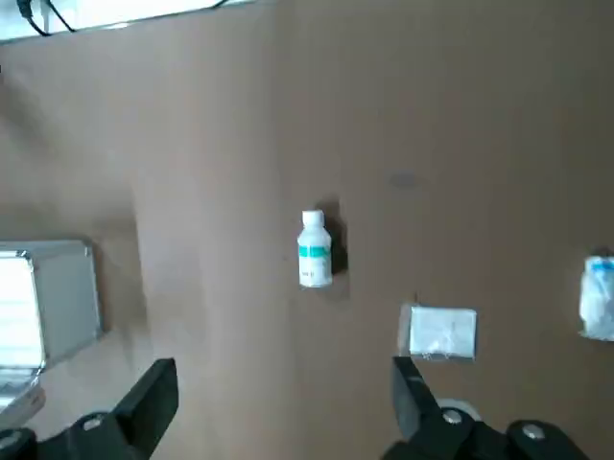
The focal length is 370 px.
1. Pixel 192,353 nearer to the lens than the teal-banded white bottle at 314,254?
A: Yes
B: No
B
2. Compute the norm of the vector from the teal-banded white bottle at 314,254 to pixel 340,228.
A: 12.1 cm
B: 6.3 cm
B
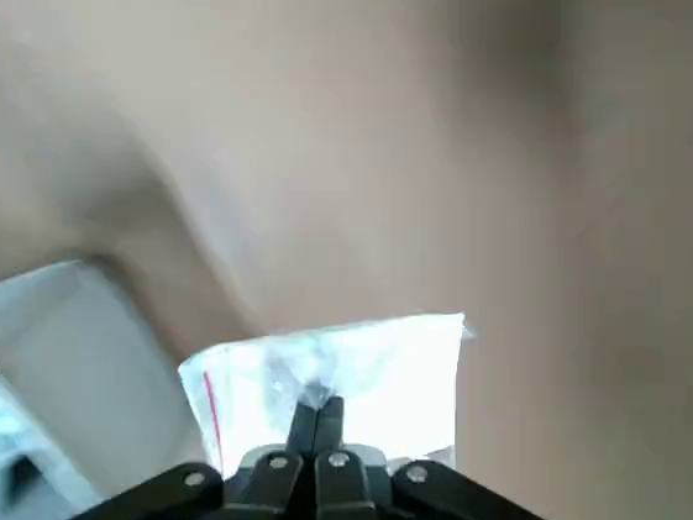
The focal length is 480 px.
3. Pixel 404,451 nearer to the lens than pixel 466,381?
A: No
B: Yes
B
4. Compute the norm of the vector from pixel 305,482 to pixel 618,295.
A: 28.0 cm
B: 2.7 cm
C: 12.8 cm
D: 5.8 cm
A
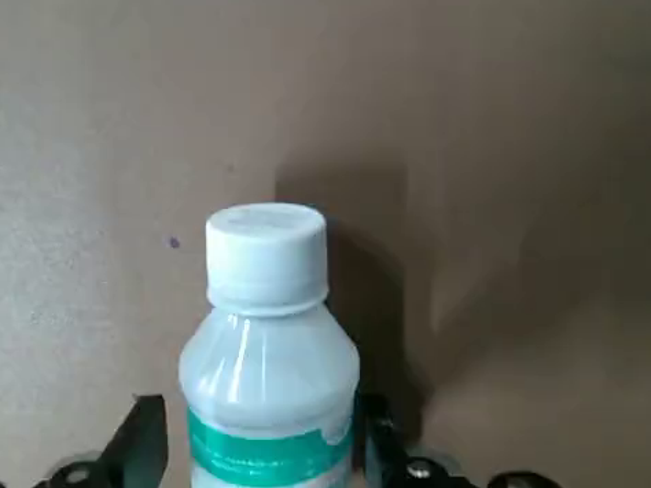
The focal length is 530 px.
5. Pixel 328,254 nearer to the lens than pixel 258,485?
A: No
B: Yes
A
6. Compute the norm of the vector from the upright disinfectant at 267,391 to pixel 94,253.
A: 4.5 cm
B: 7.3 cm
B
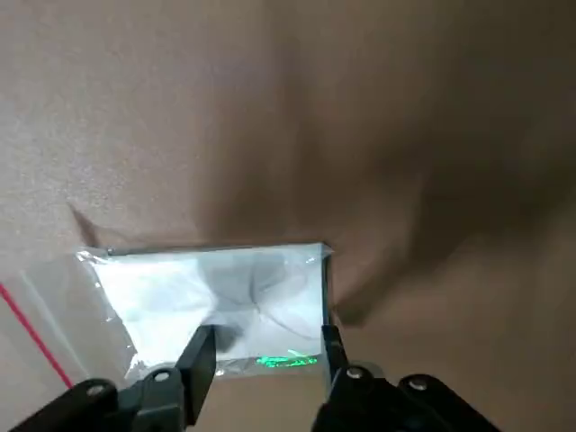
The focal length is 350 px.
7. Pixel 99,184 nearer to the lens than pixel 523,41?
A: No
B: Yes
A
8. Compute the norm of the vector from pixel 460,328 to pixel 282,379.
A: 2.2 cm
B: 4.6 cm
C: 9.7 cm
C
